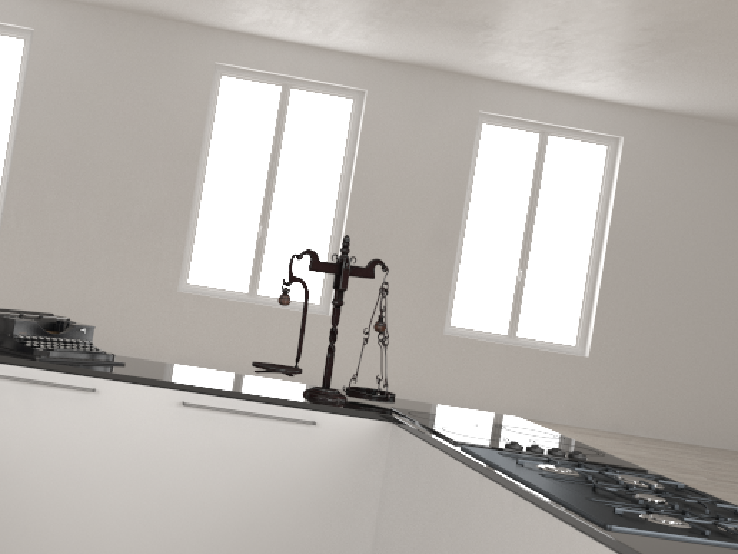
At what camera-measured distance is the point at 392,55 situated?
1418 centimetres

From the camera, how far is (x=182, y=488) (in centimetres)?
344

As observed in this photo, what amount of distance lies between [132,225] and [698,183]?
673 centimetres

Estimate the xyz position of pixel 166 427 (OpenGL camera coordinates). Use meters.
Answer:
(-0.55, -0.41, -3.43)

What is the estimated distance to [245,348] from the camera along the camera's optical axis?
14.3 meters

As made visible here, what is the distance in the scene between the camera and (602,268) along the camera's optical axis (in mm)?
15275

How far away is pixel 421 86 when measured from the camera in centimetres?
1470

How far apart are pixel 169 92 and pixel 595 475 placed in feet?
38.3

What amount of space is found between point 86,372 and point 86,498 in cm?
34

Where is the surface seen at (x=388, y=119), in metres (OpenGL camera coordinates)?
(0.21, 1.81, -14.62)

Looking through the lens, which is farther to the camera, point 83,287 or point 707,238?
point 707,238

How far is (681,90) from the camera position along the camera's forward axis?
1386 centimetres

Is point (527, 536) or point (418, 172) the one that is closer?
point (527, 536)

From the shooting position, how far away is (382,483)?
11.7 ft

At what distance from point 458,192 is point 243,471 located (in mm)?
11542

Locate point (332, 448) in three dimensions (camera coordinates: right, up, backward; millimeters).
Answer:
(-104, -476, -3535)

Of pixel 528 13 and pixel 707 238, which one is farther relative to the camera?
pixel 707 238

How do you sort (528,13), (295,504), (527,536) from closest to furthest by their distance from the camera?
(527,536)
(295,504)
(528,13)

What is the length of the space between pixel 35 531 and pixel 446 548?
3.76ft

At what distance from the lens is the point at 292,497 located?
3.51 m

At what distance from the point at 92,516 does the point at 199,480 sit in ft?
1.00

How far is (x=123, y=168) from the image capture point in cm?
1394

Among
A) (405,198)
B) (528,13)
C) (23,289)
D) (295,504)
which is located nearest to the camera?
(295,504)
